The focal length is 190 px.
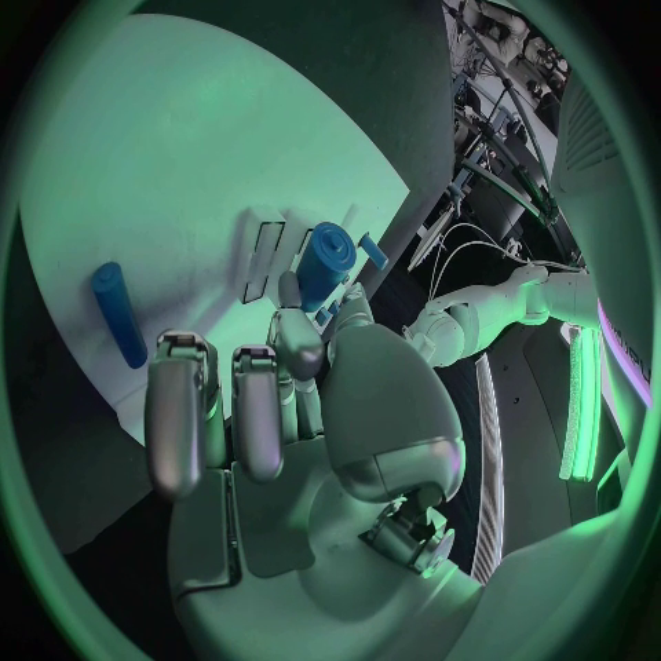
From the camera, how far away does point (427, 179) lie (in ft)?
0.985

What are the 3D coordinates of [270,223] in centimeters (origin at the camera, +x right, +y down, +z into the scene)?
(-3.2, -5.0, 10.0)

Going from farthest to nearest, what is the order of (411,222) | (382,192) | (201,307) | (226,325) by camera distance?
(411,222) → (382,192) → (226,325) → (201,307)

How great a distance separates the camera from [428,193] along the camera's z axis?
373 mm

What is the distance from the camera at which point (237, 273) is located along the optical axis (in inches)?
4.73

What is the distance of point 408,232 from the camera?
0.477 m

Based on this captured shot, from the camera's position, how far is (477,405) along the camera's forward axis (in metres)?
1.761

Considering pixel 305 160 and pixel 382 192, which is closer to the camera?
pixel 305 160

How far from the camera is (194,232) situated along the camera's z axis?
7.7 centimetres

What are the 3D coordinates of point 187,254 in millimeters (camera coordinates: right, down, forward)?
(-75, -33, 81)

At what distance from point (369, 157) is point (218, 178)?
5.38 inches

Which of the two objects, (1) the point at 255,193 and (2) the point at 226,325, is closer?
(1) the point at 255,193

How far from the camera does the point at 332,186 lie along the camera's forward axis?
135 mm

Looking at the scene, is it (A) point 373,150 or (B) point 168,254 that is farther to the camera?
(A) point 373,150

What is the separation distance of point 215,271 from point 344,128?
0.119 meters

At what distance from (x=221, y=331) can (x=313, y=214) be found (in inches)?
4.38

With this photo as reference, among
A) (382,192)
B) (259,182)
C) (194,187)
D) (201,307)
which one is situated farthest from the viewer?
(382,192)

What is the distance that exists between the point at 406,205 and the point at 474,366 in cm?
292.4

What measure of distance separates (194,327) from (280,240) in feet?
0.267

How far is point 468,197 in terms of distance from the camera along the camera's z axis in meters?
0.941

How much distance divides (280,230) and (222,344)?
0.351 feet

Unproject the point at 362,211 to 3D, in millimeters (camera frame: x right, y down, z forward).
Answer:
(44, -111, 197)

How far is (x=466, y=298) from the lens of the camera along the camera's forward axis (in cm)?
32.6
